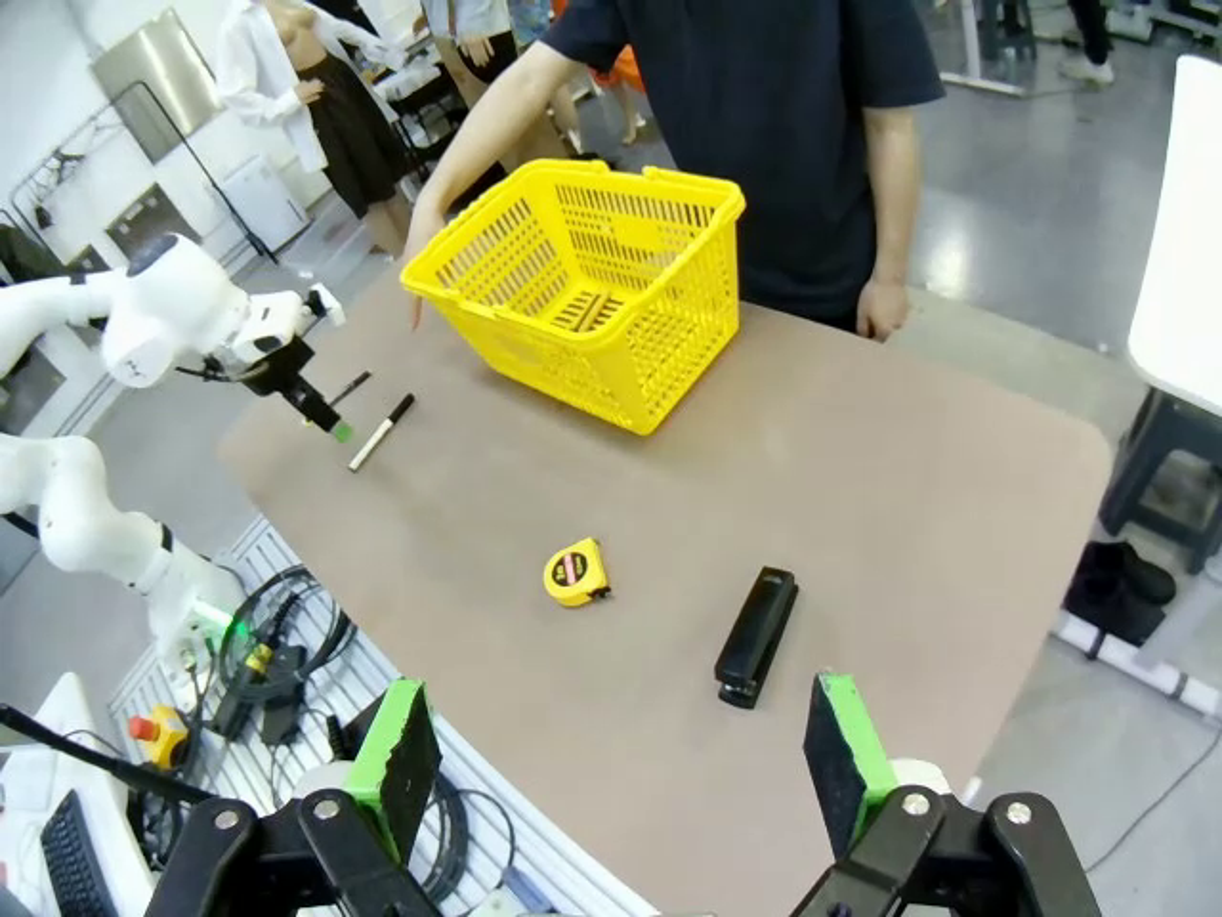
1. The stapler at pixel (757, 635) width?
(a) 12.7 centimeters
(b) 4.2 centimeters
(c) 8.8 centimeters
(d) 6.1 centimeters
(b) 4.2 centimeters
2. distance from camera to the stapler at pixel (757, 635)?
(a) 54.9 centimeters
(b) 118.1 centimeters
(a) 54.9 centimeters
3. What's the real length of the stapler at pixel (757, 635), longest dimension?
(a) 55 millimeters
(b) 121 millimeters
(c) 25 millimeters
(b) 121 millimeters
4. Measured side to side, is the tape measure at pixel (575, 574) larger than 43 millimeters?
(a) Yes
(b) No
(a) Yes
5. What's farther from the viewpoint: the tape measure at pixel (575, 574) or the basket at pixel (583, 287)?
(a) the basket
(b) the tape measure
(a) the basket
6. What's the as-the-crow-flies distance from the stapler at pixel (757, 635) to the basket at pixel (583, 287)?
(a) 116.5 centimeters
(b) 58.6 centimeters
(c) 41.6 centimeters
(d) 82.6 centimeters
(b) 58.6 centimeters
